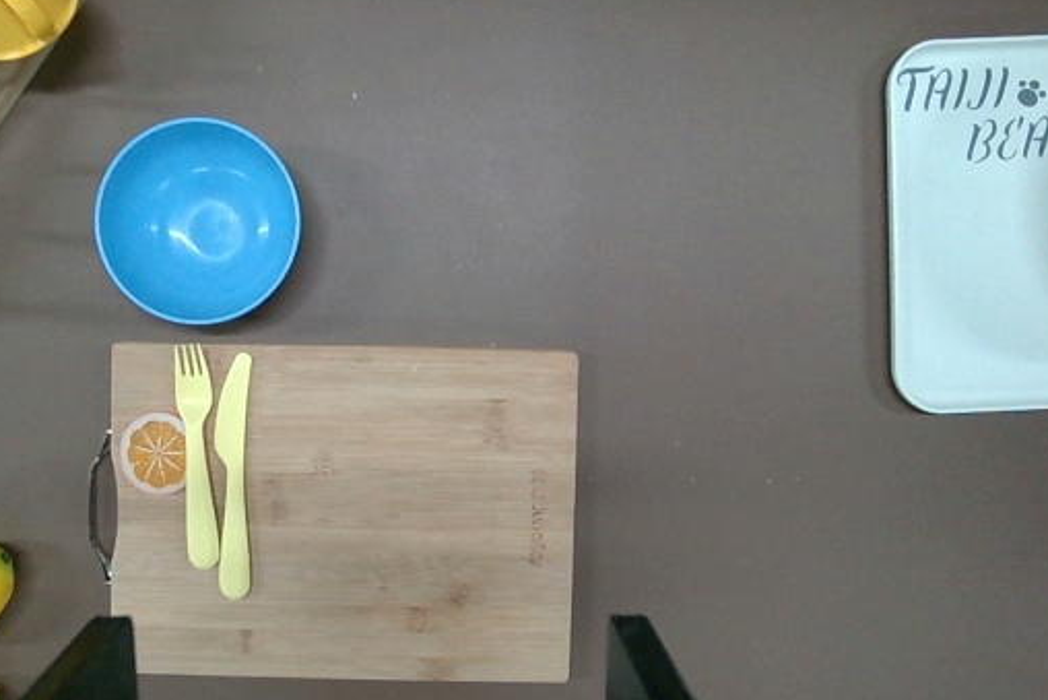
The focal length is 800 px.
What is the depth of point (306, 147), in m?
0.573
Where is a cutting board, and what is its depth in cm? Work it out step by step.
Location: (413, 471)
Edge pixels: (119, 506), (573, 518)
Span in the image = sqrt((573 - 119)**2 + (518 - 506)**2) = 454 px
Actual span ~ 32.1 cm
Distance from the camera = focal length * actual span / span in the image = 800 * 32.1 / 454 = 56.6 cm
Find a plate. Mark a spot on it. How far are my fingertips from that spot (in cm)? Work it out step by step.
Where the fingertips would meet: pixel (373, 633), depth ~ 16.4 cm
Plate: pixel (983, 110), depth ~ 57.1 cm
Forward = object depth - fingertip depth = 57.1 - 16.4 = 40.7 cm
Right of the fingertips ~ 41.3 cm
Down from the fingertips ~ -22.1 cm
Total distance = sqrt(forward**2 + right**2 + down**2) = sqrt(40.7**2 + 41.3**2 + (-22.1)**2) = 62.1 cm
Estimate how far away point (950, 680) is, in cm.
58.3
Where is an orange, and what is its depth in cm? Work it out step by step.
Location: (153, 451)
Edge pixels: (152, 414), (152, 492)
Span in the image = 492 - 414 = 78 px
Actual span ~ 5.5 cm
Distance from the camera = focal length * actual span / span in the image = 800 * 5.5 / 78 = 56.4 cm
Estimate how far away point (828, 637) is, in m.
0.582
